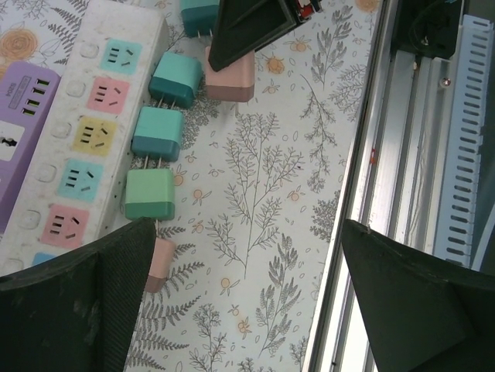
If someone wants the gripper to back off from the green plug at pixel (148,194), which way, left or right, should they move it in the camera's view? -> right
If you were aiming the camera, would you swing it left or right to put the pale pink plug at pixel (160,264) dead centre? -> left
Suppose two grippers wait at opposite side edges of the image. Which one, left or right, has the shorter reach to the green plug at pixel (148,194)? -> left
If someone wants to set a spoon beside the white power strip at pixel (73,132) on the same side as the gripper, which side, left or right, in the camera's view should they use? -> right
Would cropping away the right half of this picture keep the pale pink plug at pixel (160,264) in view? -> yes
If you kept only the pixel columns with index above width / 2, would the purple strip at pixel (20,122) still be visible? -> no
